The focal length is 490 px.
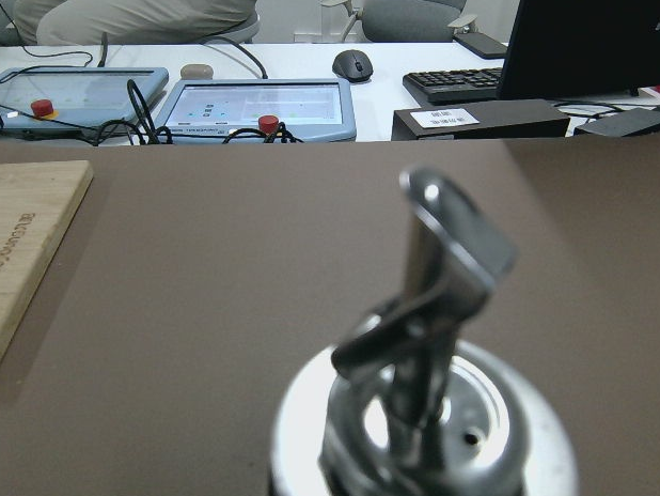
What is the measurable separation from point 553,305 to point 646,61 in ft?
1.313

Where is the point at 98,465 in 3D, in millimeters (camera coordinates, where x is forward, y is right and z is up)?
(246, -115, -108)

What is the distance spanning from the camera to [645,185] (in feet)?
1.501

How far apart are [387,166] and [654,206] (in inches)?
9.39

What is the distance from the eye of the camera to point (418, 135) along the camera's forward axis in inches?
24.29

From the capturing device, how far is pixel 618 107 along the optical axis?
819mm

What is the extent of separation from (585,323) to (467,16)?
175.9cm

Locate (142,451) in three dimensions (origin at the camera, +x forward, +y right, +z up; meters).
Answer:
(0.252, -0.095, -0.103)

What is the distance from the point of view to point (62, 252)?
37.3cm

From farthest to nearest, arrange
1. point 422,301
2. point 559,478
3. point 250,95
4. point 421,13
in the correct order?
point 421,13, point 250,95, point 559,478, point 422,301

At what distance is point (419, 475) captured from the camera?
0.155m

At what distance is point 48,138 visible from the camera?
721 millimetres

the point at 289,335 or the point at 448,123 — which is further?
the point at 448,123

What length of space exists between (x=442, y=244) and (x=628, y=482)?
7.84 inches

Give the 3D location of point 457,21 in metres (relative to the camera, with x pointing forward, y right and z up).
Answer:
(1.766, 0.458, 0.812)

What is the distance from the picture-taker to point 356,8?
6.992ft

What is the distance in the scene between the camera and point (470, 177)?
0.464 metres

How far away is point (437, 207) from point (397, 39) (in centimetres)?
204.8

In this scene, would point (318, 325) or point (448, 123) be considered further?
point (448, 123)

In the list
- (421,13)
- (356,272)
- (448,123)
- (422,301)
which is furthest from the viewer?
(421,13)

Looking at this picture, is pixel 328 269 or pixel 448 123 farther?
pixel 448 123

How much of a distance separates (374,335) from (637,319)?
25.8 cm

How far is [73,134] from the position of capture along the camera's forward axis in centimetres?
71.5
